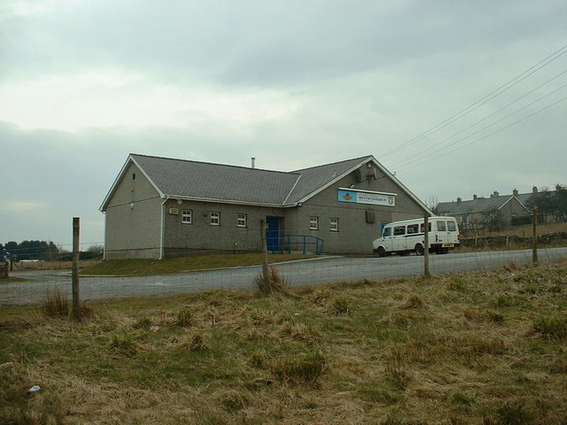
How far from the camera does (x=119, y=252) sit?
3491 centimetres

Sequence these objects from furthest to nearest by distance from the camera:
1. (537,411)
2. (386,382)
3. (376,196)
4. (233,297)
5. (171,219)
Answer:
(376,196) > (171,219) > (233,297) > (386,382) > (537,411)

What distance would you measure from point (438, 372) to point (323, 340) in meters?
2.01

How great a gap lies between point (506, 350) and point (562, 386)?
1516 mm

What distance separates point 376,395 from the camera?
5.96 m

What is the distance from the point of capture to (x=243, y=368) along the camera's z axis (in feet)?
22.7

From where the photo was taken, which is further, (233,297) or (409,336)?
(233,297)

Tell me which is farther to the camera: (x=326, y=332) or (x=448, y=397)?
(x=326, y=332)

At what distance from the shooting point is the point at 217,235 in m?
31.9

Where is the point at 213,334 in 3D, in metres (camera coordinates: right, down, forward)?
(-1.05, 1.82, 8.45)

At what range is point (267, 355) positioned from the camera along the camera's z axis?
738cm

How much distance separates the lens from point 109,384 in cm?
624

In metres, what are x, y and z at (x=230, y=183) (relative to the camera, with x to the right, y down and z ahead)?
(-3.25, -1.77, 34.94)

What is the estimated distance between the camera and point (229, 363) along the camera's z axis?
282 inches

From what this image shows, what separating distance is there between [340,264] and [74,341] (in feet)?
46.9

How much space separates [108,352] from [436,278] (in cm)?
874

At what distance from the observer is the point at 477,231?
1758 inches

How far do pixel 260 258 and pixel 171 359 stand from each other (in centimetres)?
2021

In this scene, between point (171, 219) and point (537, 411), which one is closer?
point (537, 411)

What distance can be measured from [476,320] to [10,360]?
22.8 ft

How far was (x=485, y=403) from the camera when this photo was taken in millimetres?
5613

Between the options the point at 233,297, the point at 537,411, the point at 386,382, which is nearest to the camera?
the point at 537,411

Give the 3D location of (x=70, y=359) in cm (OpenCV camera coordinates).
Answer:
(-269, 185, 716)
